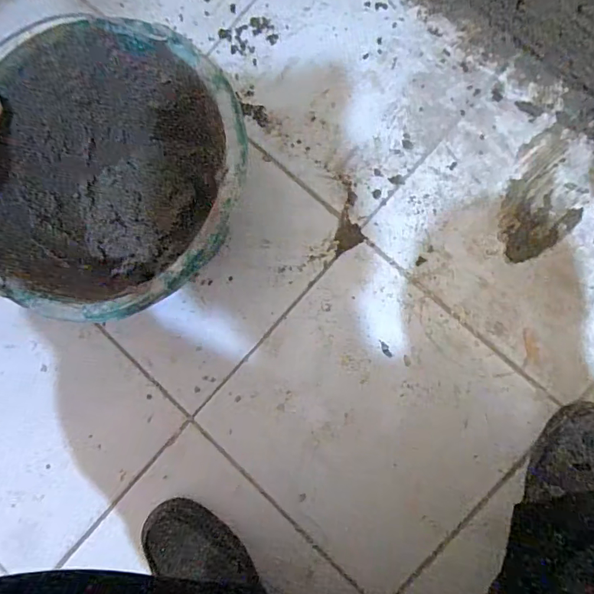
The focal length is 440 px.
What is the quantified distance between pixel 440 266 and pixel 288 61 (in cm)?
31.9

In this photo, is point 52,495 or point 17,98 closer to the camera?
point 17,98

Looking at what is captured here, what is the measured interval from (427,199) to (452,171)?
0.145 ft

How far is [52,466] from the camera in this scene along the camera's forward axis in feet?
1.86

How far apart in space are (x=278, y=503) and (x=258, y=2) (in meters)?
0.62

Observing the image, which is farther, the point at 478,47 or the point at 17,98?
the point at 478,47

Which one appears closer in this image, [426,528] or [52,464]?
[426,528]

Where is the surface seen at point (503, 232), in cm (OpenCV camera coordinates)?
(23.7, -7.5, 51.1)

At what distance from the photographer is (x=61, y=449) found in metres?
0.57

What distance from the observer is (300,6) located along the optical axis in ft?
1.81

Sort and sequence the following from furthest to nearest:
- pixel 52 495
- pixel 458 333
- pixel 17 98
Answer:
pixel 52 495, pixel 458 333, pixel 17 98

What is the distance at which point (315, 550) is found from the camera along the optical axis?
523 millimetres

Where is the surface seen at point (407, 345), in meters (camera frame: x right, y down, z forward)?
(0.128, 0.056, 0.516)

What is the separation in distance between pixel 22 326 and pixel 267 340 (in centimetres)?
31.8

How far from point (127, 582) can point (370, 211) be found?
1.414 feet

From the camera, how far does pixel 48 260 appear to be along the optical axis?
1.480 feet

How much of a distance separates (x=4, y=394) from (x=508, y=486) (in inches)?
25.03

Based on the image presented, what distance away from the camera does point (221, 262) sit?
54.3 cm

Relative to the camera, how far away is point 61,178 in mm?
492

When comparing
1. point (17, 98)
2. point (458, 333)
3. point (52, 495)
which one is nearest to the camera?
point (17, 98)

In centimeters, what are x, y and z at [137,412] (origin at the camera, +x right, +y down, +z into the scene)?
(-19.8, 14.3, 55.0)

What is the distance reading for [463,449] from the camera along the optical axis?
0.51 m

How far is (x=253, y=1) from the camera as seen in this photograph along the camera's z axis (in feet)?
1.83
